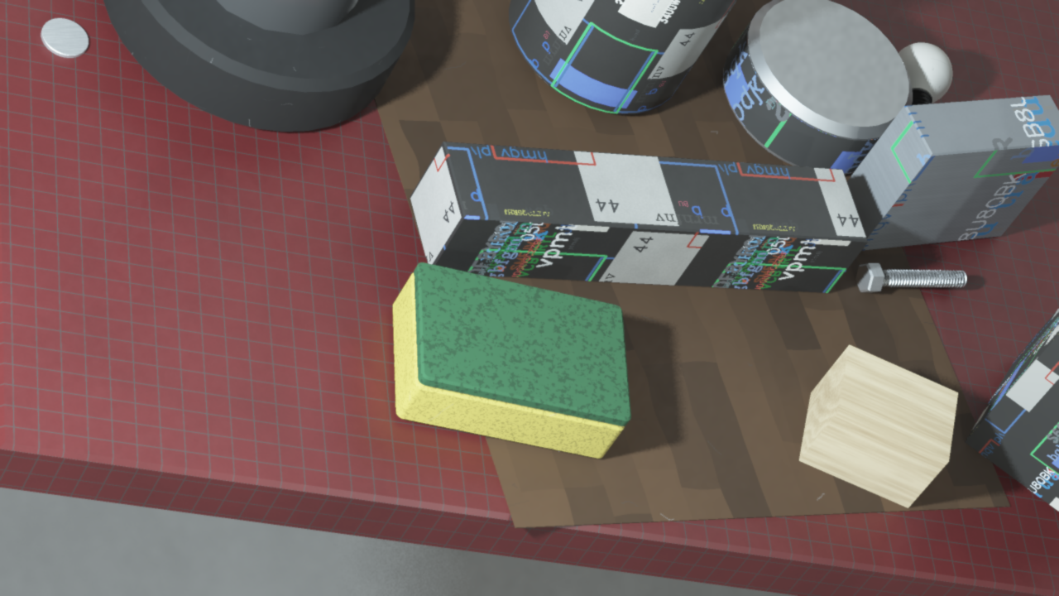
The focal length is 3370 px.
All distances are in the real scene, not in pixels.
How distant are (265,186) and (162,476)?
160 millimetres

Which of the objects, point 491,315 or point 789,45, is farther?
point 789,45

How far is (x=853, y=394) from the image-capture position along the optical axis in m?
1.43

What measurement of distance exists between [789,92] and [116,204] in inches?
12.95

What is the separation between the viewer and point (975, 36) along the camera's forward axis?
5.460 ft

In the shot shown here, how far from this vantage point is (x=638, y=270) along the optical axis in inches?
57.50

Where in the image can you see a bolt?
(908, 278)

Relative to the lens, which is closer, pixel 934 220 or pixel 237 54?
pixel 237 54

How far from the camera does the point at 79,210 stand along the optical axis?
53.96 inches

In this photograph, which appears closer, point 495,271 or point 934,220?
point 495,271

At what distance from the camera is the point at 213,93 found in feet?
4.64

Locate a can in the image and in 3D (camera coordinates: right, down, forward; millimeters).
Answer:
(815, 83), at (131, -98, 1541)

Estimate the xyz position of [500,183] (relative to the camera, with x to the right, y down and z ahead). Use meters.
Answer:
(-0.012, -0.048, 1.416)

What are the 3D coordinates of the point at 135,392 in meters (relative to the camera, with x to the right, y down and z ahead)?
(-0.155, 0.037, 1.327)

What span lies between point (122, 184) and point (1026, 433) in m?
0.41

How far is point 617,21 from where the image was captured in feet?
4.84

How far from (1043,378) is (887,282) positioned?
0.338 feet

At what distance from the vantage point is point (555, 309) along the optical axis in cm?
139.9

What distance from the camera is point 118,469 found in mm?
1307
